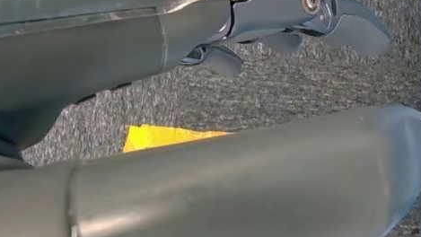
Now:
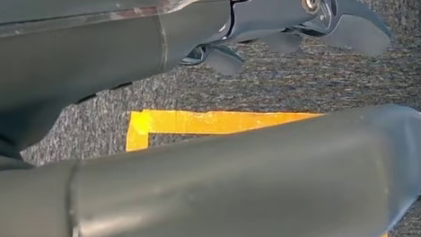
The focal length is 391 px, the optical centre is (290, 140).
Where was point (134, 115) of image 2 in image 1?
[132, 129]
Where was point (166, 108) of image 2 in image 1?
[165, 124]
